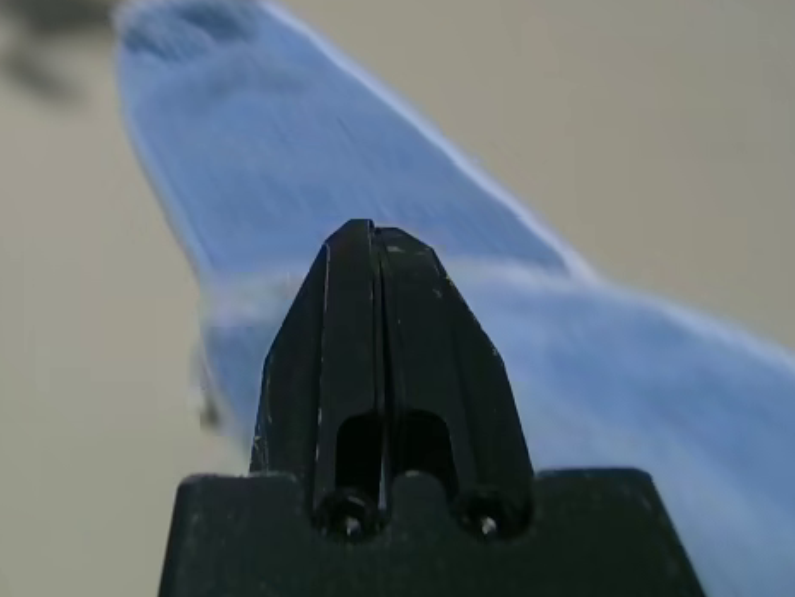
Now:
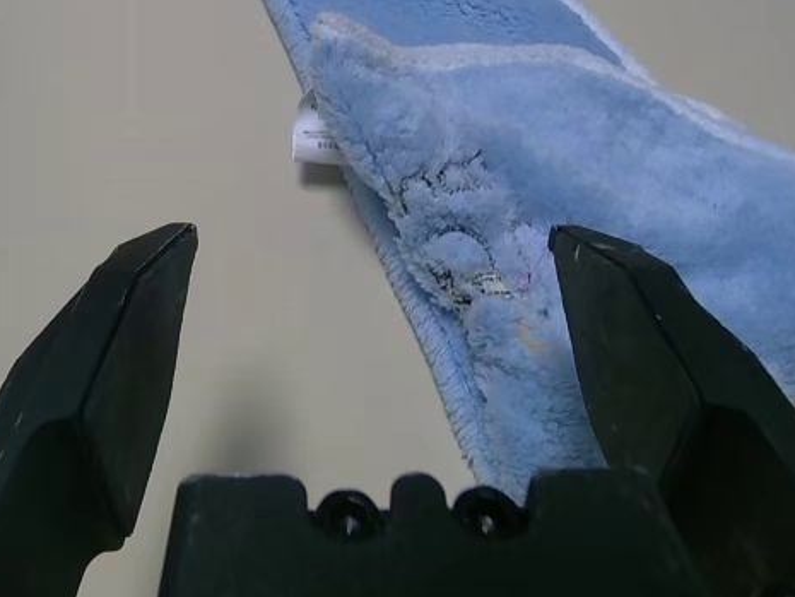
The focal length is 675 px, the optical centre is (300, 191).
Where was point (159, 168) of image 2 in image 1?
[69, 450]
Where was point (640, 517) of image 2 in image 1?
on the gripper
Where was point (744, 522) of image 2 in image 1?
on the gripper
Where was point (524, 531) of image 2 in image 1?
on the gripper
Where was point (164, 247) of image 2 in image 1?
on the gripper
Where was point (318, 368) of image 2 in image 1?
out of view
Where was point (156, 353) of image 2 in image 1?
on the gripper
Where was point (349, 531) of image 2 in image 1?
on the gripper
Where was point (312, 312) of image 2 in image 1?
out of view
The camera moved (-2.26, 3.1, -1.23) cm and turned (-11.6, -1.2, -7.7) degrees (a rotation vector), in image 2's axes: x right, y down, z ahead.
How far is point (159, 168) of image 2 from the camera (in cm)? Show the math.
Match in image 1: (69, 450)
Lens distortion: small
Without the rotation = (69, 450) rotated by (11.6, 1.2, 7.7) degrees = (74, 272)
Parallax in y = 272 - 168 = 104 px
Pixels from centre = 272 - 191 = 81 px
Depth = (focal length * move down - pixels from centre * move ahead) / parallax = (675 * 3.1 - 81 * (-1.23)) / 104 = (2092.5 - (-99.63)) / 104 = 2192.13 / 104 = 21.1 cm
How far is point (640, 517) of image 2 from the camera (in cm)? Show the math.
Match in image 1: it moves with the camera, so can't triangulate
Depth by eye ≈ 6.0 cm
